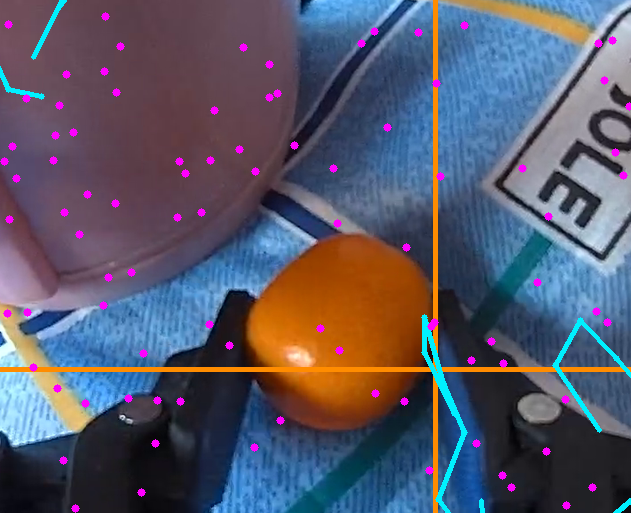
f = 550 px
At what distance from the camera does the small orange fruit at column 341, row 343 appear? 0.095 m
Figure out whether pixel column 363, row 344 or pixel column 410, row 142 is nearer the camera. pixel column 363, row 344
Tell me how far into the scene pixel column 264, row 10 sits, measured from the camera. 0.102 m
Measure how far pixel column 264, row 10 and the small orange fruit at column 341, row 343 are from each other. 0.067 m
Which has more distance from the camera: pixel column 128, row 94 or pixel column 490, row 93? pixel column 490, row 93
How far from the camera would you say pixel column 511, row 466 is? 0.071 m
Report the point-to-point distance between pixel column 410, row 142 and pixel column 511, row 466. 0.078 m
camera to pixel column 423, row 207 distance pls 0.116 m
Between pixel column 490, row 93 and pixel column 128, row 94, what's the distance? 0.079 m
